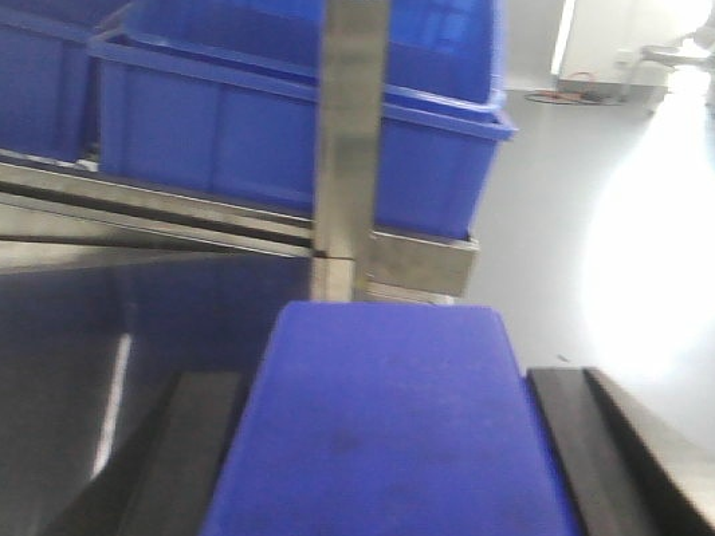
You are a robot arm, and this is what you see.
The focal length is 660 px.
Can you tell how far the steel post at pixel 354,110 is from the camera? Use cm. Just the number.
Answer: 64.6
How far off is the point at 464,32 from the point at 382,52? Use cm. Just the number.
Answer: 40.7
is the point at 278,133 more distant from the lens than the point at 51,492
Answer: Yes
